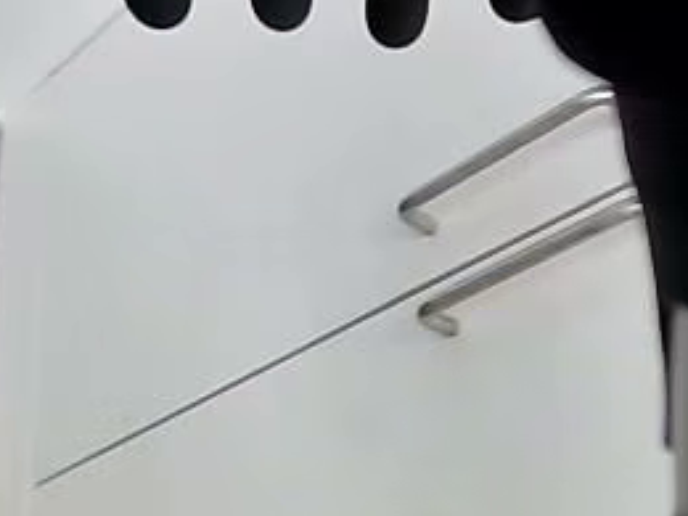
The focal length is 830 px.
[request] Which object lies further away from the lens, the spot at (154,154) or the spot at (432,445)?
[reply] The spot at (154,154), by depth.
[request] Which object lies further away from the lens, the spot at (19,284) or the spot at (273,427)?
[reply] The spot at (19,284), by depth.
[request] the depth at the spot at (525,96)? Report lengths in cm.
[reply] 43.2 centimeters from the camera.
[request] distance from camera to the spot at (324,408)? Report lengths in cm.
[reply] Looks like 48.0 centimeters.
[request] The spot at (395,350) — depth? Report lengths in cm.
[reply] The depth is 45.5 centimeters.
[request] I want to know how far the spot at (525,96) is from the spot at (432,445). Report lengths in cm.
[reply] My estimate is 18.8 centimeters.
